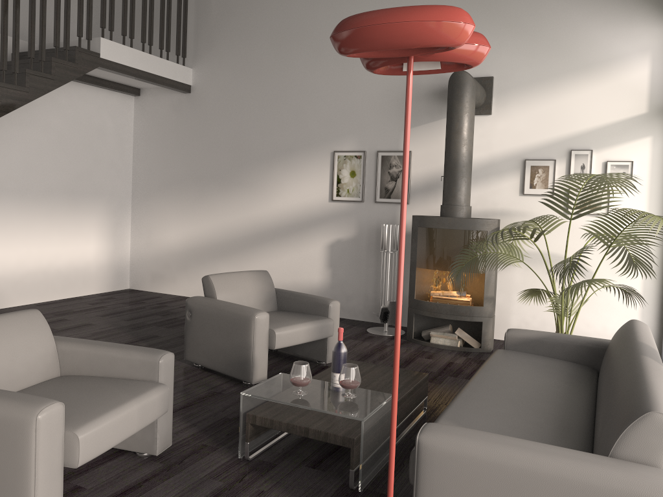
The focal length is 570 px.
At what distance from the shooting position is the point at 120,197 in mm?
7838

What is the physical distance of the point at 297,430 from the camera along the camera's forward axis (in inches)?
109

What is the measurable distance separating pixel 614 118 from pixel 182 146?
514 centimetres

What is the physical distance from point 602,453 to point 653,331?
3.83m

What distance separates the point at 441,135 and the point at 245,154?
8.21 feet

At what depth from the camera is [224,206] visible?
7.32 meters

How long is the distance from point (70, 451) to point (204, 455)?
879mm

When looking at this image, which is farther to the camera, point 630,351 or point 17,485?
point 630,351

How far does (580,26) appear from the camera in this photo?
5.48m

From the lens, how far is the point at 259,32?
7.05m

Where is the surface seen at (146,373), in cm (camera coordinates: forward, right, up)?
(286, -93, -74)

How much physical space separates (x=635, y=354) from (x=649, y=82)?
11.9ft

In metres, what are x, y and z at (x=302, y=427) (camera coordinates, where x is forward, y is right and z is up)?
(2.76, -0.14, -0.97)

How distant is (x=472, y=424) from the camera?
7.97 feet

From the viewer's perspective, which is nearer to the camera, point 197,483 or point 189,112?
point 197,483

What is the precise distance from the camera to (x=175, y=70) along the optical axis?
7217 mm

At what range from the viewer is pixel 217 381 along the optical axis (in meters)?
4.16

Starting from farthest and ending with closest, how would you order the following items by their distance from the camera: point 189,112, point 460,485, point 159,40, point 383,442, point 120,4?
point 120,4 > point 189,112 > point 159,40 > point 383,442 > point 460,485

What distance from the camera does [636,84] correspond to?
17.3 feet

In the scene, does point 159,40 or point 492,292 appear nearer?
point 492,292

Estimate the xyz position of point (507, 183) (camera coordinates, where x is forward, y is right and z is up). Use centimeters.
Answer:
(580, 178, 43)

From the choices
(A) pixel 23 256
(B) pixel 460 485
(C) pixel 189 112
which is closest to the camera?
(B) pixel 460 485

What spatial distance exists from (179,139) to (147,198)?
958 millimetres
